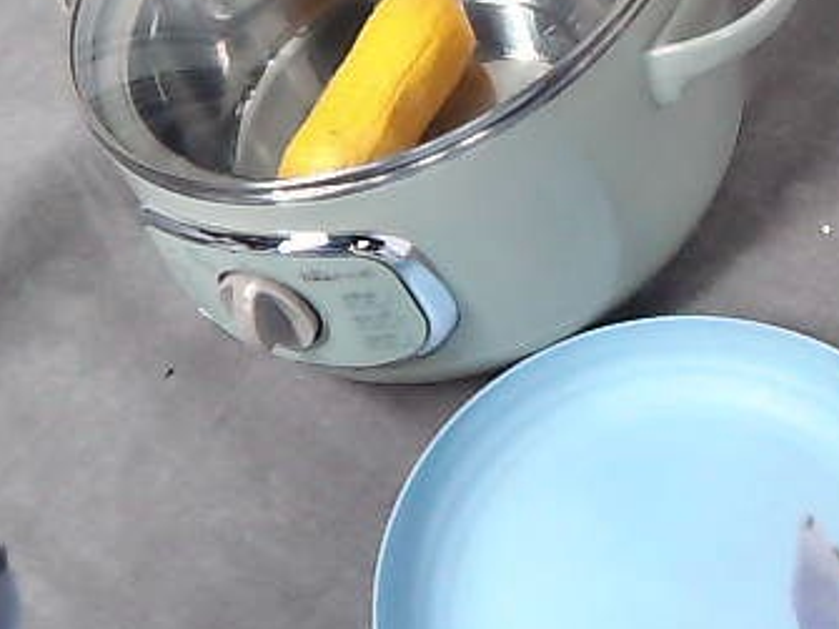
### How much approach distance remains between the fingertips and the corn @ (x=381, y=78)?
0.34 m.

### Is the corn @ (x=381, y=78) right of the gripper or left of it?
Left.

